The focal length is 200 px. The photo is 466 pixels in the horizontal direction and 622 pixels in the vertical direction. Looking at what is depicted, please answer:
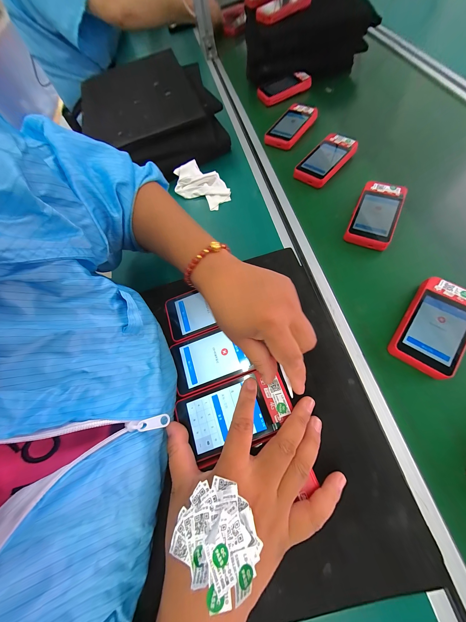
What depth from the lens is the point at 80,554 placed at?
136mm

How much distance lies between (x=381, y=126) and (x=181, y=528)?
5.969 ft

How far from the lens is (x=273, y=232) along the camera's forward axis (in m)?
0.45

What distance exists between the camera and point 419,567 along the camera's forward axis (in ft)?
0.54

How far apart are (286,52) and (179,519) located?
0.88m

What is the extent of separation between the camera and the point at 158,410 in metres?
0.19

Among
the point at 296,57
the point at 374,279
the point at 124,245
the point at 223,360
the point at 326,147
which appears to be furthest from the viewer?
the point at 296,57

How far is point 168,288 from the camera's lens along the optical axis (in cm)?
30.8

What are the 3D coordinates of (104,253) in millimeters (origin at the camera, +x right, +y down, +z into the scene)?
(-140, -63, 220)

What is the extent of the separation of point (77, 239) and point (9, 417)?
130 mm

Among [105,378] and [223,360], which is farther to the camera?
[223,360]

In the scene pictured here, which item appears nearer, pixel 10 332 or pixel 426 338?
pixel 10 332

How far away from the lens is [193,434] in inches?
8.25

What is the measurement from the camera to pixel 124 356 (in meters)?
0.19

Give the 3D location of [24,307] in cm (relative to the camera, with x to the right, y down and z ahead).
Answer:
(-15.2, -0.2, 14.7)

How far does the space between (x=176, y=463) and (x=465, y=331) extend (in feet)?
1.14

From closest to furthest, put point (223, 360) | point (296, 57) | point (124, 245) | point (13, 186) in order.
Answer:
point (13, 186)
point (223, 360)
point (124, 245)
point (296, 57)

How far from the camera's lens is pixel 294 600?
16.8 centimetres

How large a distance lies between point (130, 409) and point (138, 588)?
0.13 m

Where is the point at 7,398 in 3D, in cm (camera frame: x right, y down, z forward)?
(-14.5, 5.7, 13.0)

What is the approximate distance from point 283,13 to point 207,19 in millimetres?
244

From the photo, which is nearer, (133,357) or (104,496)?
(104,496)

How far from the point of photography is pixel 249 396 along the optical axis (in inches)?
7.79
